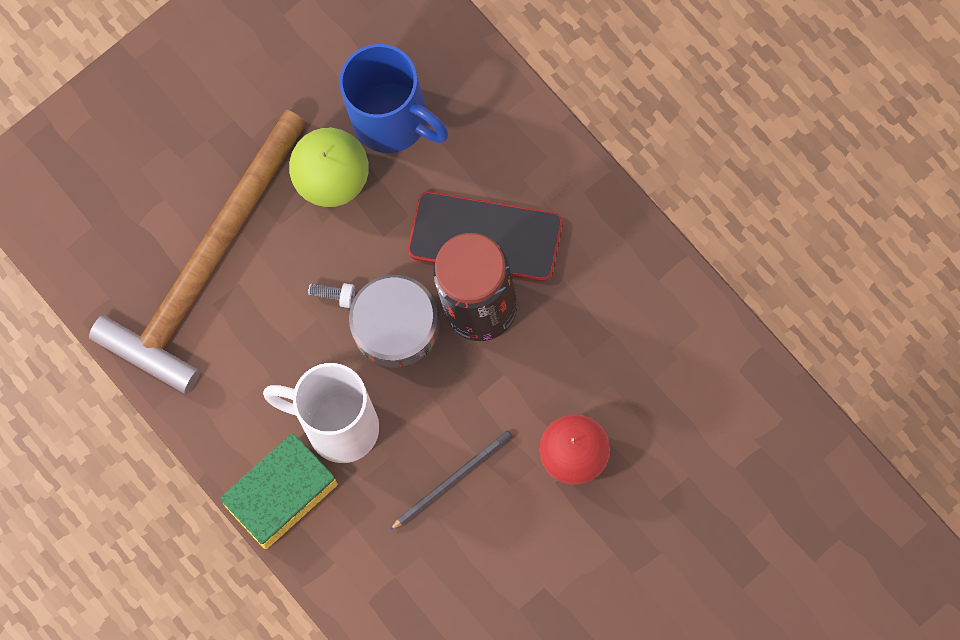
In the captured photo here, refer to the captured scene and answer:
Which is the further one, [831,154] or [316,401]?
[831,154]

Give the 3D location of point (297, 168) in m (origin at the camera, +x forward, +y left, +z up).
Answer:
(3.266, 0.175, 0.145)

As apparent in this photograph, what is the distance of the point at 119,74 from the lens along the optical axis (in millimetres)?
3369

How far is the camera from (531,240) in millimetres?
3283

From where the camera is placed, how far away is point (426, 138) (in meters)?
3.30

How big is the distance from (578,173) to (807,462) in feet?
1.19

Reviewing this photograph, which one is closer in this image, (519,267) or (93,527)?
(519,267)

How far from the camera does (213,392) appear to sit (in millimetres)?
3275

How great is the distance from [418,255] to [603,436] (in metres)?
0.27

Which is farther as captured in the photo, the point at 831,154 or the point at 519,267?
the point at 831,154

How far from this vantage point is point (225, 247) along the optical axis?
10.813ft

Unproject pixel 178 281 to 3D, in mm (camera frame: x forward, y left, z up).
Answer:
(3283, 291, 37)

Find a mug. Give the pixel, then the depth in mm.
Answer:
(386,100), 3337 mm

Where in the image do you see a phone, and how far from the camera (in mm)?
(492,220), 3292 mm

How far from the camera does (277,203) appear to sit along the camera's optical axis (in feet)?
10.90

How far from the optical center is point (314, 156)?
325.7 centimetres

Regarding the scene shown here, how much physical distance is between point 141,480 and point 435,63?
2.843 ft

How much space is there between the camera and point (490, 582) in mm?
3205

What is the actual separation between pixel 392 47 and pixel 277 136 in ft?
0.52
